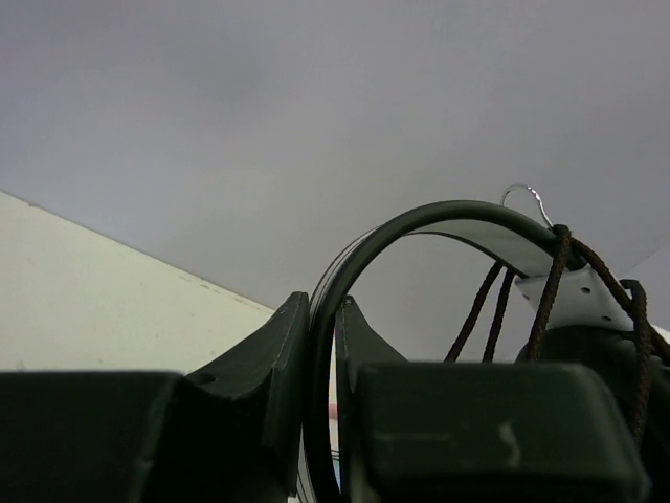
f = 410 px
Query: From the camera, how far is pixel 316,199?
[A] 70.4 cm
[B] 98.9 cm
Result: [A] 70.4 cm
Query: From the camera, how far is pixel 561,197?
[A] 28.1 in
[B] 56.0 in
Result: [A] 28.1 in
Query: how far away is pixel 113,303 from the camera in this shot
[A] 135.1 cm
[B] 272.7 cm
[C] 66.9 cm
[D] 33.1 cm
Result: [C] 66.9 cm
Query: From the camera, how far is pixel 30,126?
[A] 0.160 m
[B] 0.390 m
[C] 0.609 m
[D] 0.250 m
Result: [C] 0.609 m
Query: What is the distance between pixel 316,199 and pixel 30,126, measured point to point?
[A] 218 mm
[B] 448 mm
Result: [B] 448 mm
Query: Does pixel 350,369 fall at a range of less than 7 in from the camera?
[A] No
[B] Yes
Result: [B] Yes
